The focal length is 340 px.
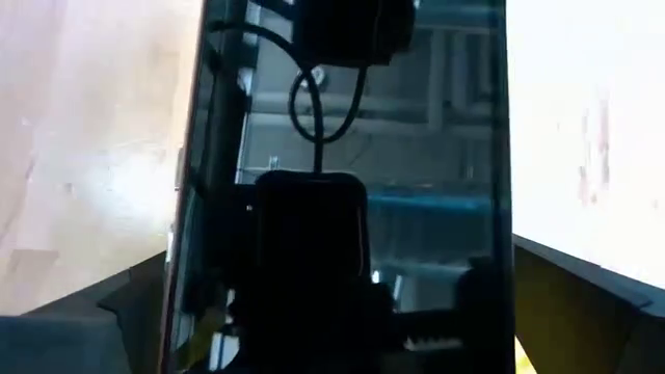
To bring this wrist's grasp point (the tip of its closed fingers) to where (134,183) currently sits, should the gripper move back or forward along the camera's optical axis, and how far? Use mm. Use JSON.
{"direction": "forward", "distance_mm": 33}

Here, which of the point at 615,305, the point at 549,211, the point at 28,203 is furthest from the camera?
the point at 549,211

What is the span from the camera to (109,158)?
0.458ft

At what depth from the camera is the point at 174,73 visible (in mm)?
150

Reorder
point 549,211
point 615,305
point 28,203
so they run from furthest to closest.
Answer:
point 549,211 → point 28,203 → point 615,305

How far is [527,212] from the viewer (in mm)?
206

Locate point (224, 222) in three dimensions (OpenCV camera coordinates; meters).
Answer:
(-0.025, 0.008, 0.079)

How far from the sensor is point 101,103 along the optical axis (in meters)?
0.140

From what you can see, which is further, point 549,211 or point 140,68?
point 549,211

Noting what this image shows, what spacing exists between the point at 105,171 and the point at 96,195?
0.41 inches

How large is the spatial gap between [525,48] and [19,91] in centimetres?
26.8

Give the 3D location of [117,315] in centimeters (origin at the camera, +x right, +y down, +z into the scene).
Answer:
(-3.7, 2.2, 5.8)

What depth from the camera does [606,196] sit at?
22.9cm

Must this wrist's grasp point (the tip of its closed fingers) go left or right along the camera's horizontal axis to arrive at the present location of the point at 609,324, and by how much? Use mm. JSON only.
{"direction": "right", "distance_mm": 43}

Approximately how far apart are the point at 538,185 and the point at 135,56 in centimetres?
23.2

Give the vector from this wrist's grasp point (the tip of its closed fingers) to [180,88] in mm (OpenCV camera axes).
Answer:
(-78, -63, 41)

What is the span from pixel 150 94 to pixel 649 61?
34.3cm

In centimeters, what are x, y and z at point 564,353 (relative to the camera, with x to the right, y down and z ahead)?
(5.2, 3.7, 7.5)

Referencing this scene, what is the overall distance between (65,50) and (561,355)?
0.648 ft

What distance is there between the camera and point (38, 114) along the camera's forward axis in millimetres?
133

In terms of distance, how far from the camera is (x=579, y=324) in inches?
2.78

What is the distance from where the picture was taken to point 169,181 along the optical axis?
14.6 centimetres

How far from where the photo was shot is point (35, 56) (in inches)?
5.30

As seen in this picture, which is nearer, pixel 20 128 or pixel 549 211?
pixel 20 128

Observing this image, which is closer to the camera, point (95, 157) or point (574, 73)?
point (95, 157)

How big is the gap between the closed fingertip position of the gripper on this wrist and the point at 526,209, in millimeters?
146
